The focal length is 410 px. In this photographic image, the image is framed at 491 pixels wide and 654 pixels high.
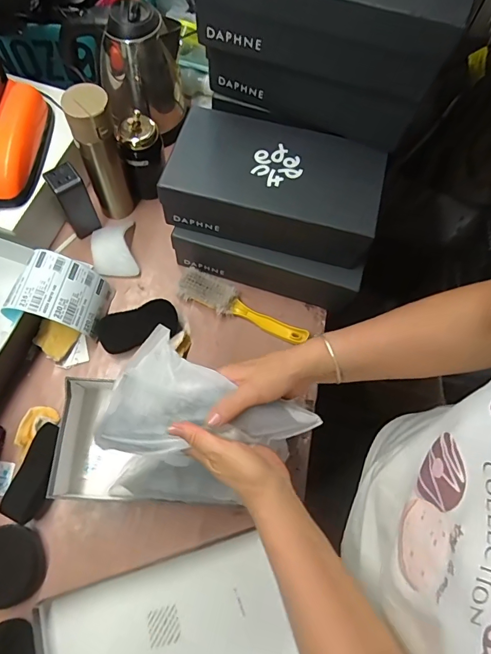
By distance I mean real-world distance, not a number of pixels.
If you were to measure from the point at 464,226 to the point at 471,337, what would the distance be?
79.9cm

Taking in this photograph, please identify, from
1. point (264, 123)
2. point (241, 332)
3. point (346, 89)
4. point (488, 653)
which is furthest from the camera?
point (241, 332)

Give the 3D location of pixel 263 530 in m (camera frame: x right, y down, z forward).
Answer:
(0.012, 0.178, 0.373)

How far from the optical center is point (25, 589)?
0.512 m

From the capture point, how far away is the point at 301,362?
42.6 centimetres

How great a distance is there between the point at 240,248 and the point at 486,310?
337 mm

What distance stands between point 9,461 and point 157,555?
254 millimetres

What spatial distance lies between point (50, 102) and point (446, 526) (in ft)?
2.663

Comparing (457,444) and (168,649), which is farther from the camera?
(168,649)

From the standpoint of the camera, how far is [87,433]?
24.41 inches

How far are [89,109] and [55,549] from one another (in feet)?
1.942

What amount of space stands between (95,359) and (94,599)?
12.78 inches

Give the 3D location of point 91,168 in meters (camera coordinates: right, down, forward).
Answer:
(-0.252, -0.257, 0.623)

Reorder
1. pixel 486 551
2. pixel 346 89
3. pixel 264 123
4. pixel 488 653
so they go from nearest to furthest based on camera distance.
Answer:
pixel 488 653
pixel 486 551
pixel 346 89
pixel 264 123

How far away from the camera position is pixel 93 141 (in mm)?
558

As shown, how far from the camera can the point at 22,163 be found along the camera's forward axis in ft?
1.902

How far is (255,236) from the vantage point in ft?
1.983

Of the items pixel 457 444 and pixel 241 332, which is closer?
pixel 457 444

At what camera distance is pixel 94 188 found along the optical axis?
2.200 ft

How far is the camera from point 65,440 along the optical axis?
0.565 metres

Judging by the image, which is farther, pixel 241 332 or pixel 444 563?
pixel 241 332

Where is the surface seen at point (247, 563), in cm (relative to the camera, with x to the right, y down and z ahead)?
(-0.3, 31.3, 56.3)

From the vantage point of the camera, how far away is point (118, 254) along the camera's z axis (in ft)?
2.214
